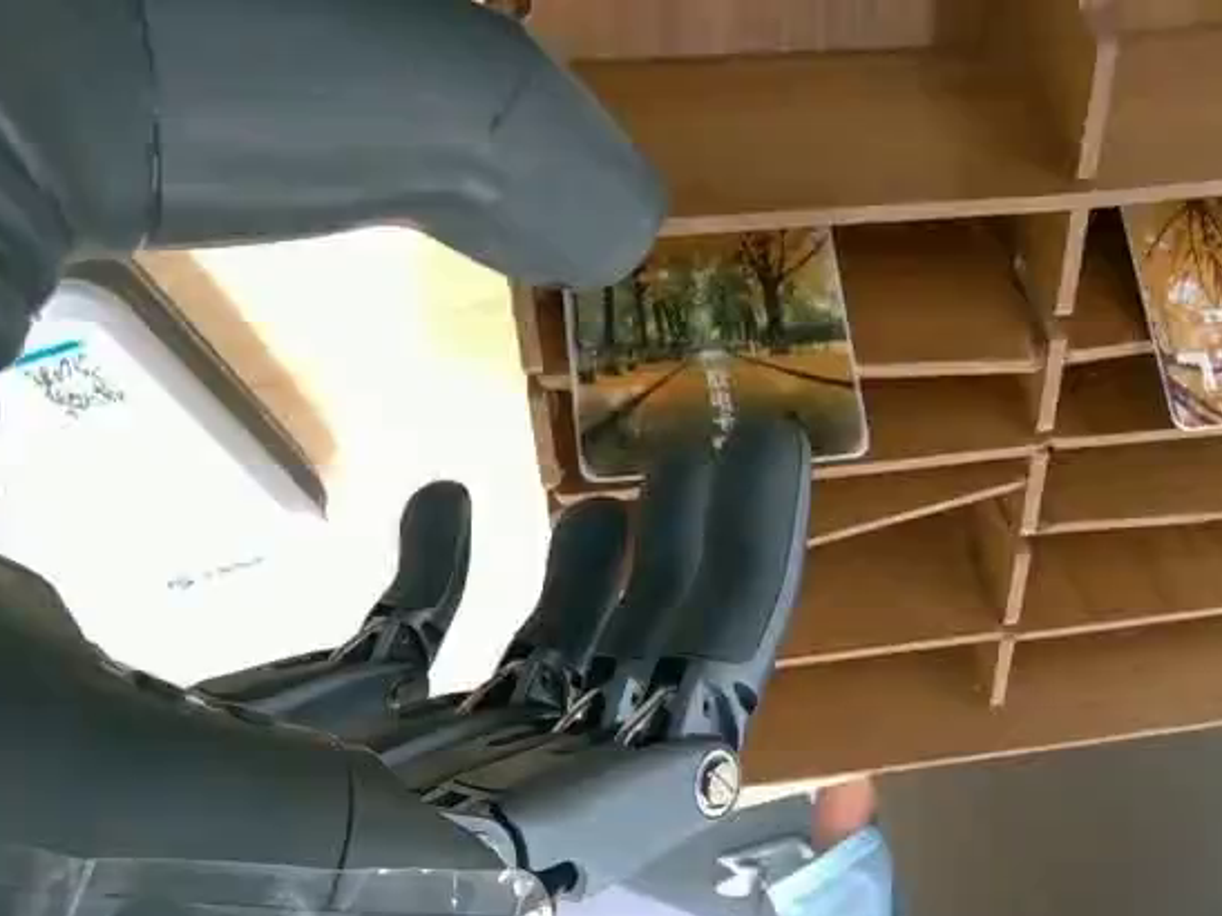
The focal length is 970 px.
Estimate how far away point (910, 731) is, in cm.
25.9
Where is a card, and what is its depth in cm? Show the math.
Position in the image: (711, 345)
Endpoints: (573, 366), (849, 340)
Size in pixels = √((849 - 573)² + (366 - 340)²) = 277 px
Actual size ≈ 5.5 cm
Distance = focal length × actual size / size in pixels = 970 × 5.5 / 277 = 19.3 cm
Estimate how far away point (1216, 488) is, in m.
0.235
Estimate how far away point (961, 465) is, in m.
0.222
